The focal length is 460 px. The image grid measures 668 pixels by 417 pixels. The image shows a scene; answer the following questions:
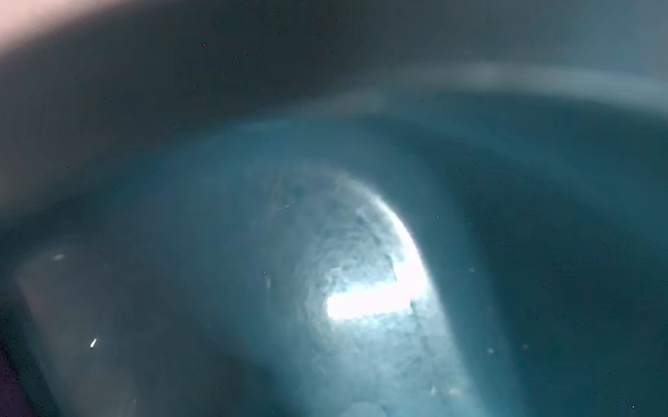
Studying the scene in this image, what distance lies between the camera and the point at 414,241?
3.79 inches

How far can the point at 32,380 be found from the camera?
8.3 centimetres

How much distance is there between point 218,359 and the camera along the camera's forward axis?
0.305 ft

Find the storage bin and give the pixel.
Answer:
[585,149]

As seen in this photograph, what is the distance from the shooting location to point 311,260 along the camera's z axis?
0.09 m

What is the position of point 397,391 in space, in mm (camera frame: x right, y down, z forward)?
(13, 39, 106)

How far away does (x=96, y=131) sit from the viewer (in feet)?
0.25

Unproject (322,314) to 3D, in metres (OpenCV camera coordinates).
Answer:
(-0.003, 0.021, 0.097)

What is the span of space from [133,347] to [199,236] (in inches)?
1.06

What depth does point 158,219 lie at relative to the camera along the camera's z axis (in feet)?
0.27

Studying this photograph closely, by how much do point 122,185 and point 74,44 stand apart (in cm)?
2.3

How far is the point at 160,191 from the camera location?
0.08 meters

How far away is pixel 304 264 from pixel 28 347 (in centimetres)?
5.8

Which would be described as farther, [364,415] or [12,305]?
[364,415]

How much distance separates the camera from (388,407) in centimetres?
10.7

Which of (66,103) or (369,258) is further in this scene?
(369,258)
